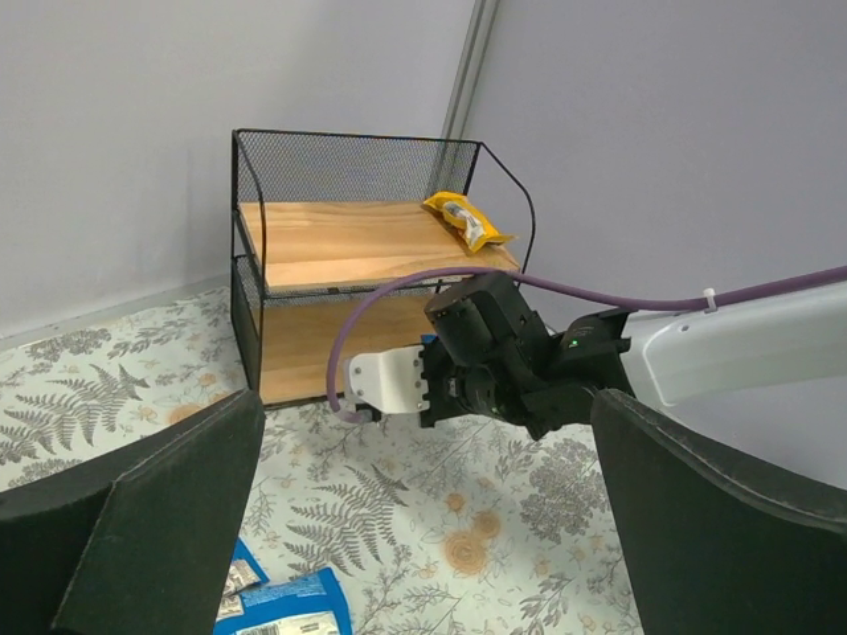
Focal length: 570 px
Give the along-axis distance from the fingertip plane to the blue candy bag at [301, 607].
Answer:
That'd be 1.4 inches.
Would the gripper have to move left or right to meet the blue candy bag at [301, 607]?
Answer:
The blue candy bag at [301, 607]? left.
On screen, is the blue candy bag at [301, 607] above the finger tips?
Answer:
No.
